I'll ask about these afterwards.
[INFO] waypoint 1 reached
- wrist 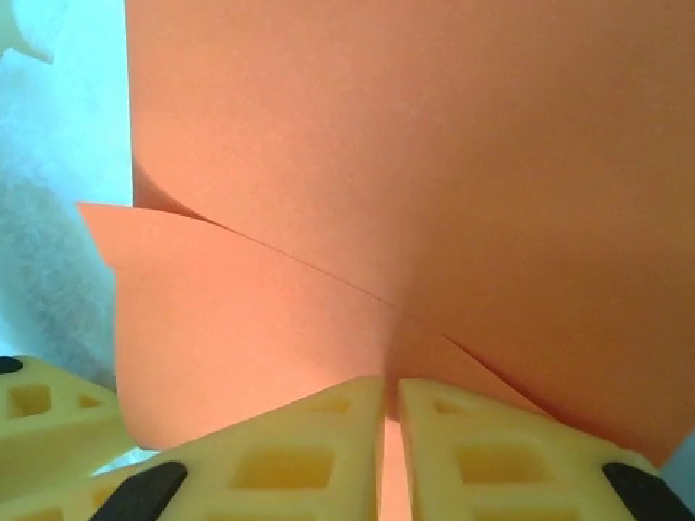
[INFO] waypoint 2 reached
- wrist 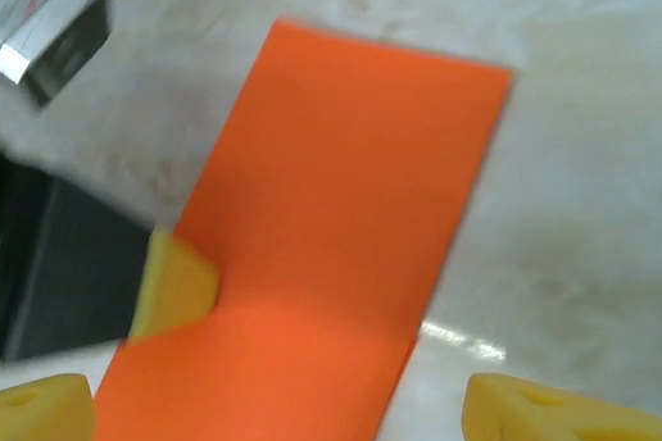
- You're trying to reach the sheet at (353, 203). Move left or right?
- Right for the sheet at (353, 203).
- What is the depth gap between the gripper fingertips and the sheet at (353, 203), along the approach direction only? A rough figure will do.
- I'd say 107 millimeters.
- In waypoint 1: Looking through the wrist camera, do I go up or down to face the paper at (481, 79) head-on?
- I'd say up.
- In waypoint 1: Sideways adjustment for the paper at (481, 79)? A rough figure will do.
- Roughly 9 millimeters to the right.
